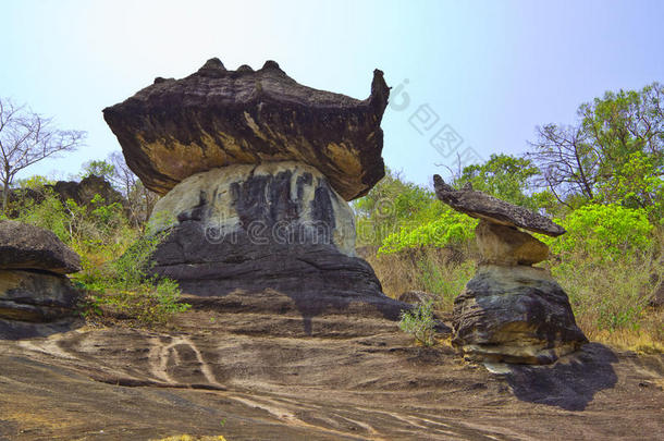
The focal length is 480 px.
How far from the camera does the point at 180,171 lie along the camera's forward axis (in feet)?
40.0

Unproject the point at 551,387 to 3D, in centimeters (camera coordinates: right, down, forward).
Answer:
(307, 233, 677)

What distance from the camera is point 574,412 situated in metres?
6.18

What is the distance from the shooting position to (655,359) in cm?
759

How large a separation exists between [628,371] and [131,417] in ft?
23.4

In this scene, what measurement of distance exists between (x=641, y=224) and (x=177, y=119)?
38.9ft

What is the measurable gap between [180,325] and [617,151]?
68.7 ft

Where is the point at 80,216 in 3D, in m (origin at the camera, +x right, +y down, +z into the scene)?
(-9.52, -0.16, 18.25)

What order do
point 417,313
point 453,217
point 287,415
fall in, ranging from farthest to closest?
point 453,217 > point 417,313 > point 287,415

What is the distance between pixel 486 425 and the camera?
213 inches

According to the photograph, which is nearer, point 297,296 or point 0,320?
point 0,320

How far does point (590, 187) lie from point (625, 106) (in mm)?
4930

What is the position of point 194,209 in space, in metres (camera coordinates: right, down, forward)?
(-3.14, -0.25, 11.02)

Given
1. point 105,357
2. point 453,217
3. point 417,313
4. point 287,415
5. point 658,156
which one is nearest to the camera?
point 287,415

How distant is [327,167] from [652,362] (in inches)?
290

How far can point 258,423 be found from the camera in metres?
3.84

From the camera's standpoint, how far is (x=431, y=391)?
6730 mm

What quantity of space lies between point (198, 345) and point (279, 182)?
15.1ft

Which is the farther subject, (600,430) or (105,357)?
(105,357)

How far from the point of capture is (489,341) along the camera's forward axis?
722cm

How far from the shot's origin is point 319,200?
35.7 feet

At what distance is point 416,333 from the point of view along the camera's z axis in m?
7.89

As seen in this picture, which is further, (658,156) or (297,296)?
(658,156)
